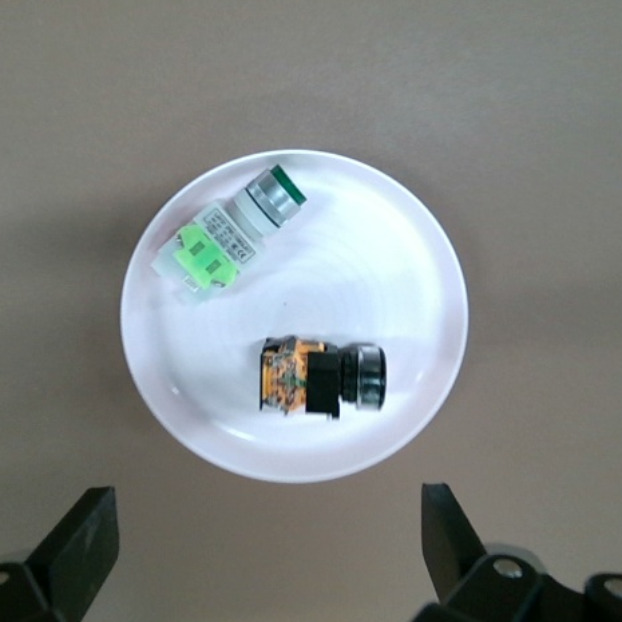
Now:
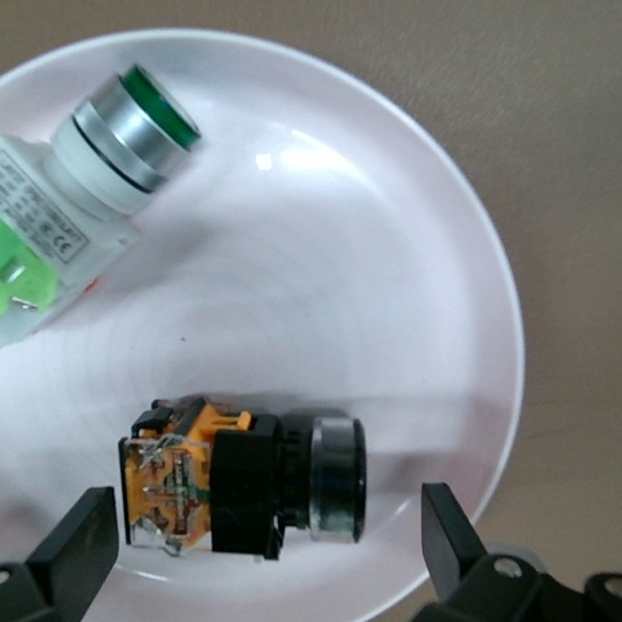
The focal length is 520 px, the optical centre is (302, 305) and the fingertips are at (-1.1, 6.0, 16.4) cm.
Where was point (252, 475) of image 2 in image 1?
[329, 373]
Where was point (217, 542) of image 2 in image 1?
[308, 408]
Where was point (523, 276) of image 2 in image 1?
[470, 273]
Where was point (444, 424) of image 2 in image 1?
[425, 353]
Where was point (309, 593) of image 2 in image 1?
[352, 443]
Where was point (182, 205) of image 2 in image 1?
[289, 232]
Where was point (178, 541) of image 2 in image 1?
[286, 408]
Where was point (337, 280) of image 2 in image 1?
[371, 273]
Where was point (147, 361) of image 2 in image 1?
[264, 315]
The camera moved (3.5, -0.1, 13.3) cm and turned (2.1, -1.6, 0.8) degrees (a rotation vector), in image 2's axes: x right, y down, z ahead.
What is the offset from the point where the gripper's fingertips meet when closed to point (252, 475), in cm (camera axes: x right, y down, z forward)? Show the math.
Same point in image 1: (329, 373)
Lens distortion: small
Corrected for the turn = (329, 373) rotated by (-2.1, 1.6, -0.8) degrees = (345, 392)
Parallax in x = 345 − 252 = 93 px
Pixels from centre = 345 − 302 = 43 px
Depth = (focal length × move right − pixels from centre × move ahead) / parallax = (520 × 3.5 − 43 × 13.3) / 93 = (1820 − 571.9) / 93 = 1248.1 / 93 = 13.4 cm
Right of the camera = (x − centre x) × depth / focal length = (252 − 302) × 13.4 / 520 = -1.3 cm
Down from the camera = (y − centre y) × depth / focal length = (475 − 305) × 13.4 / 520 = 4.4 cm
Offset = (right, down, depth) − fingertips = (-1.3, 4.4, 13.4) − (-1.1, 6.0, 16.4) = (-0.2, -1.6, -3.0) cm
Between the fingers? no
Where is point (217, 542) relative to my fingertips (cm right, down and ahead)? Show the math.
Same point in image 1: (308, 408)
Lens distortion: small
Corrected for the turn = (308, 408) rotated by (-2.1, 1.6, -0.8) degrees = (324, 428)
Parallax in y = 428 − 542 = -114 px
Pixels from centre = 428 − 305 = 123 px
Depth = (focal length × move down − pixels from centre × move ahead) / parallax = (520 × (-0.1) − 123 × 13.3) / (-114) = (-52 − 1635.9) / (-114) = -1687.9 / (-114) = 14.8 cm
Right of the camera = (x − centre x) × depth / focal length = (217 − 302) × 14.8 / 520 = -2.4 cm
Down from the camera = (y − centre y) × depth / focal length = (542 − 305) × 14.8 / 520 = 6.7 cm
Offset = (right, down, depth) − fingertips = (-2.4, 6.7, 14.8) − (-1.1, 6.0, 16.4) = (-1.3, 0.7, -1.6) cm
Between the fingers? yes
